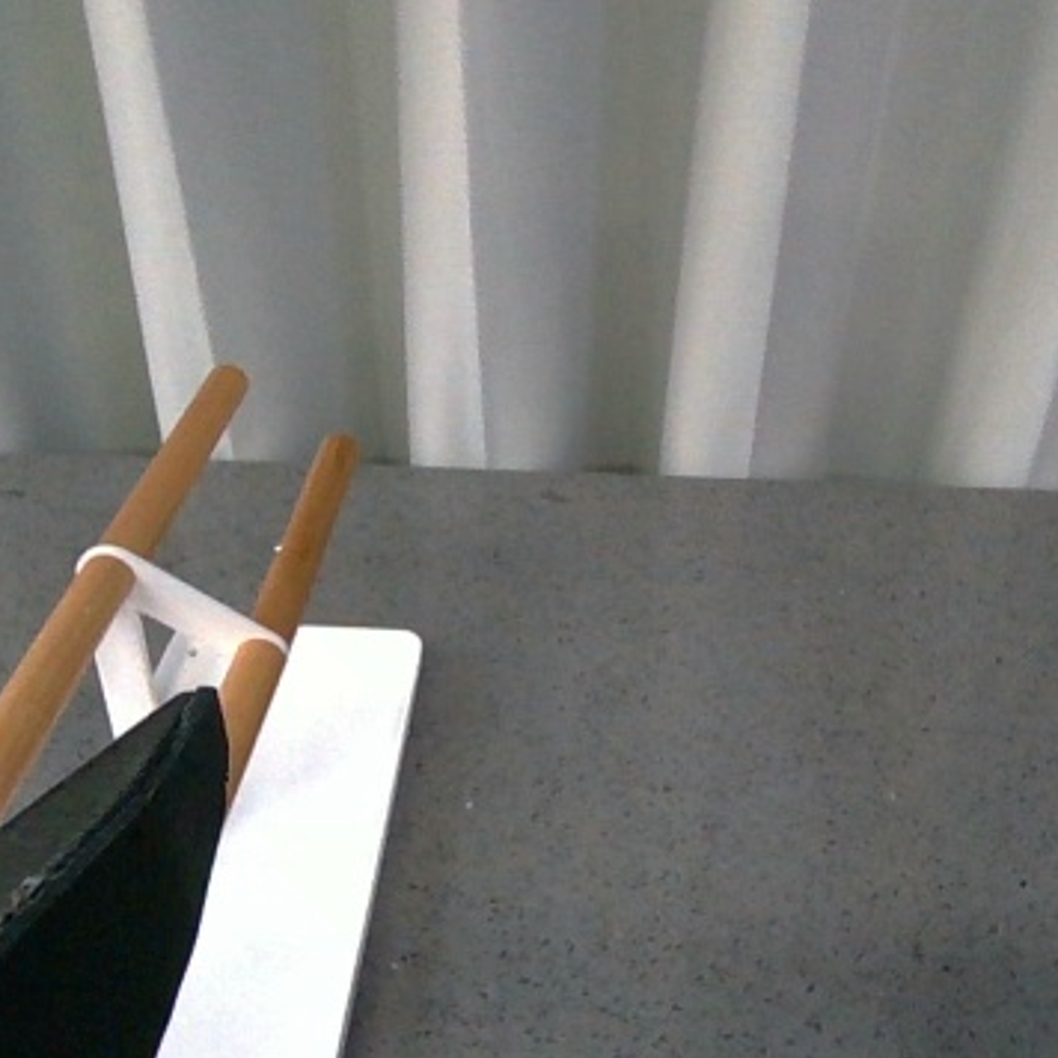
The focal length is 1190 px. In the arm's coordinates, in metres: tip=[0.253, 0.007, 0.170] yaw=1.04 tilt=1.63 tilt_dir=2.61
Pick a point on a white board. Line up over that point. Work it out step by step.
White board: at (295, 925)
Going straight down, the gripper lands: below the picture
Gap right in the picture ~ -0.099 m
Gap up in the picture ~ 0.205 m
Picture right, in the arm's axes = (cos(yaw), sin(yaw)) = (cos(1.04), sin(1.04)) = (0.506, 0.862)
Picture up, in the arm's axes = (-sin(yaw), cos(yaw)) = (-0.862, 0.506)
Move = gap right * picture right + gap up * picture up = -0.099 * (0.506, 0.862) + 0.205 * (-0.862, 0.506) = (-0.227, 0.018) m
Goal = tip + move = (0.253, 0.007) + (-0.227, 0.018) = (0.026, 0.025) m
Length of the move = sqrt((-0.227)**2 + 0.018**2) = 0.228 m
Lined up already (within 0.02 m)? 0.228 >= 0.02, so no
